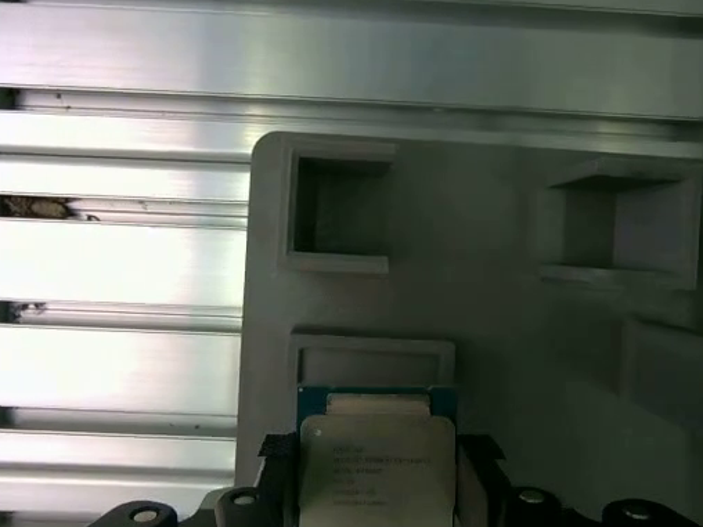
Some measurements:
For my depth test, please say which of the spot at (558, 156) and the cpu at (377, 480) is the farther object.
The spot at (558, 156) is further away.
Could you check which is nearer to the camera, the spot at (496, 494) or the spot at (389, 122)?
The spot at (496, 494) sits closer.
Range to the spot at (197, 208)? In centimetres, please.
Somewhere near 20.3 centimeters.
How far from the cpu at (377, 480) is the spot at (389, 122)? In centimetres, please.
About 12.5 centimeters apart.
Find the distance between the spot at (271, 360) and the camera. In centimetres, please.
The camera is 19.9 centimeters from the spot at (271, 360).
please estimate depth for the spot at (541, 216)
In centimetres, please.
It's about 20.0 centimeters away.
